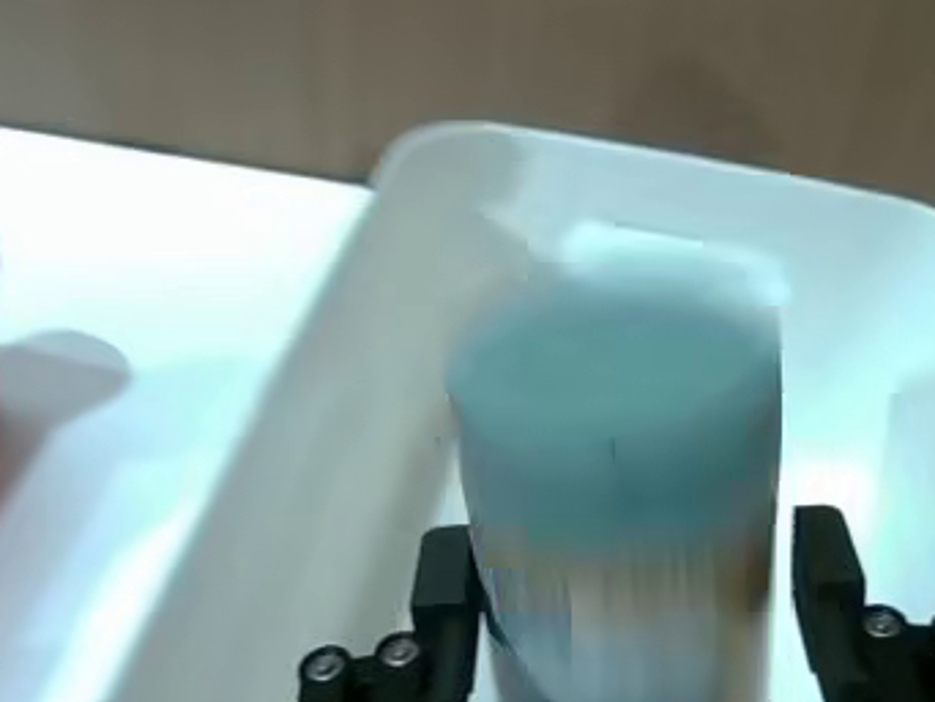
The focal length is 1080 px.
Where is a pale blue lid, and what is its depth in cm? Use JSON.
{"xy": [619, 408], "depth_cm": 12.4}
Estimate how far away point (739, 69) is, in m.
0.475
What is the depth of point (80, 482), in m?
0.359
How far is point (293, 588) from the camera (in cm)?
27.0
